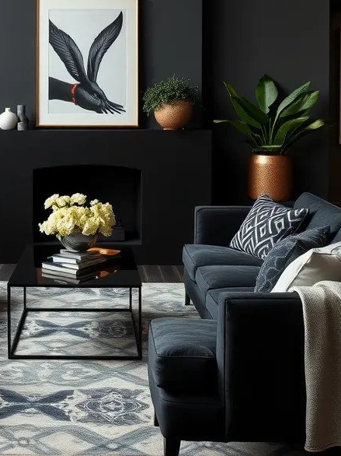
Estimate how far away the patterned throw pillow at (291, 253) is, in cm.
325.2
